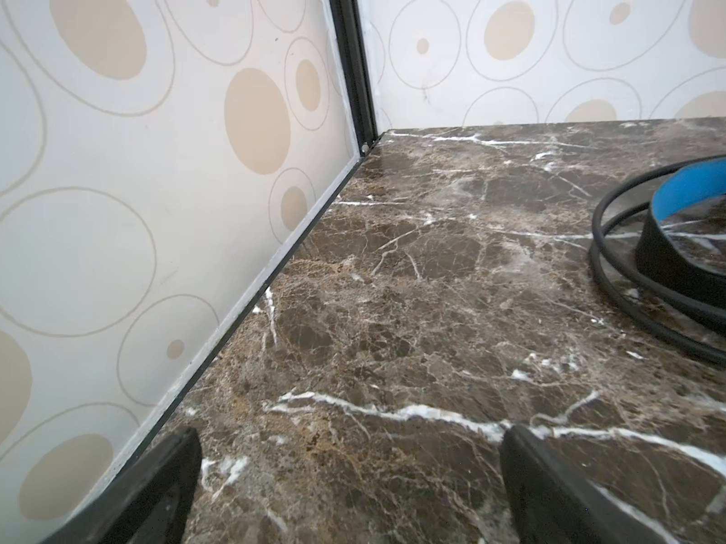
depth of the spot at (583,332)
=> 21.1 cm.
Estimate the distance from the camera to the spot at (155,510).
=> Estimated at 7.0 cm.
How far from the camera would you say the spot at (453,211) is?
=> Looks like 32.8 cm.
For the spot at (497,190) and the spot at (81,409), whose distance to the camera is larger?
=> It would be the spot at (497,190).
